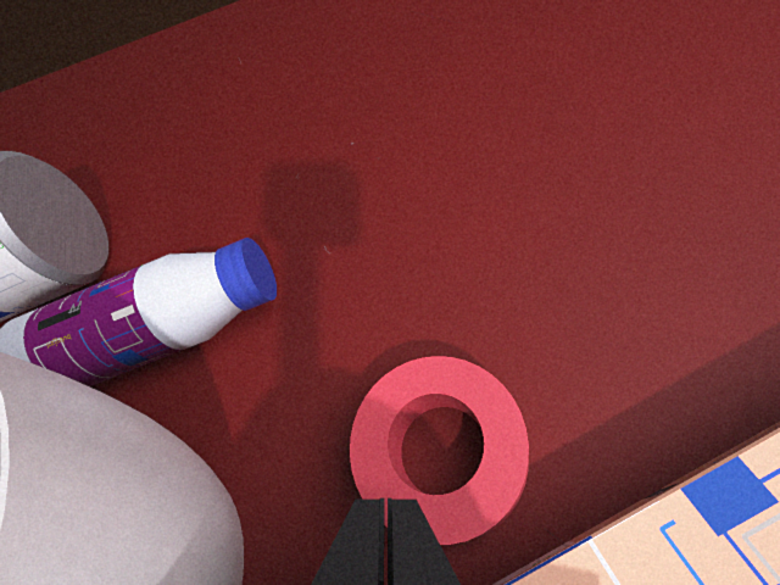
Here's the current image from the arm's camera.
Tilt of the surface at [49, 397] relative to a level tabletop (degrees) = 89 deg
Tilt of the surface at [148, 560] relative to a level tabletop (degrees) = 86 deg
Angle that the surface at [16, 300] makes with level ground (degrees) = 74 deg
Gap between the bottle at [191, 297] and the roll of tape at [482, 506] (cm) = 7 cm
